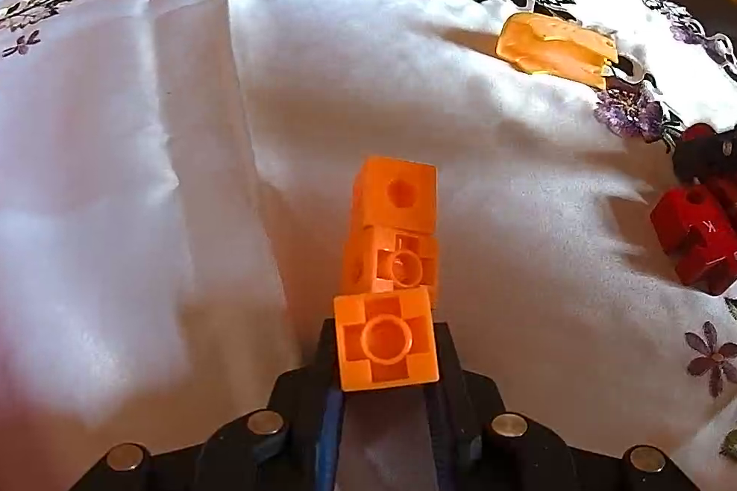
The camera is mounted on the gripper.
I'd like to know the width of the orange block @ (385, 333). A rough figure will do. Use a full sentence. Side to side, the width of the orange block @ (385, 333) is about 20 millimetres.
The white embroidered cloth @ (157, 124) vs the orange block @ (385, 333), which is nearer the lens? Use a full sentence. Of the white embroidered cloth @ (157, 124) and the orange block @ (385, 333), the one in front from the camera's view is the orange block.
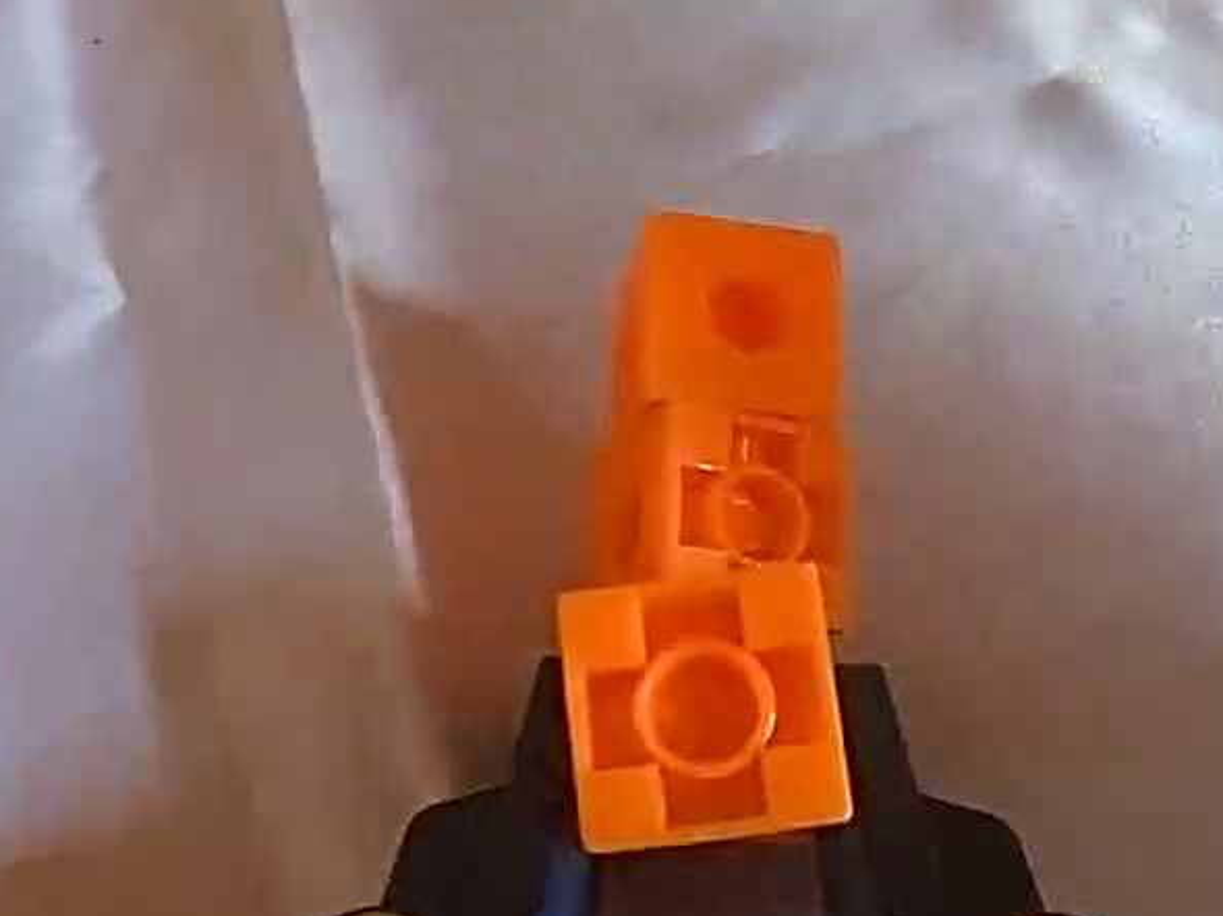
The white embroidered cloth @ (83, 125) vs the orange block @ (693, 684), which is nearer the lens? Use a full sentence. Of the white embroidered cloth @ (83, 125) and the orange block @ (693, 684), the one in front from the camera's view is the orange block.
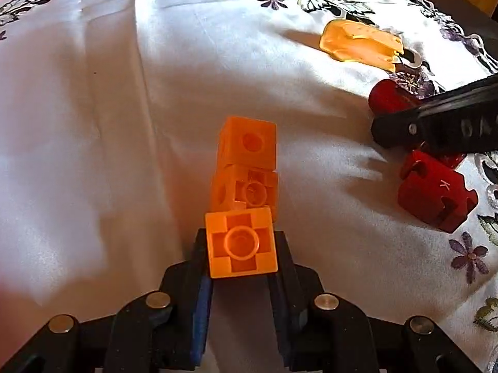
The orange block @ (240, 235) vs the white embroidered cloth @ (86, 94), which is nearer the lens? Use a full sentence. Of the orange block @ (240, 235) and the white embroidered cloth @ (86, 94), the one in front from the camera's view is the orange block.
